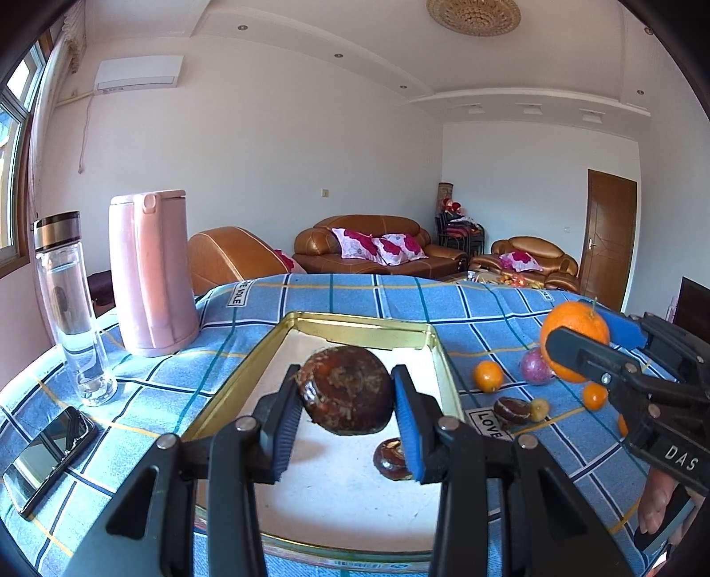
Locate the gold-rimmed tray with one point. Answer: column 355, row 320
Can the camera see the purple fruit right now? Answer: yep
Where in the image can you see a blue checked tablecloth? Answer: column 355, row 293
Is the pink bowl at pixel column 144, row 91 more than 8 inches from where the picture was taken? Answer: not visible
